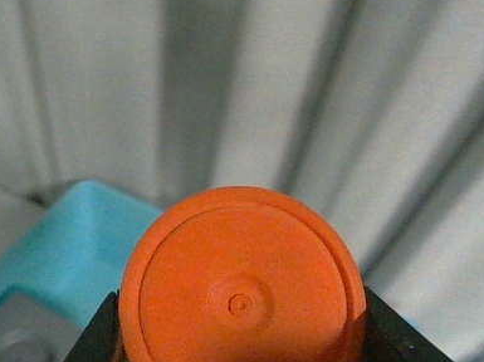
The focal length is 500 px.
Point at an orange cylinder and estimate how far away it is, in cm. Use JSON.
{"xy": [242, 283], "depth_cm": 9.0}
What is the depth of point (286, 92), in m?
0.34
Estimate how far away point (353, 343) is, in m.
0.09
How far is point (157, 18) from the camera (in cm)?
35.0
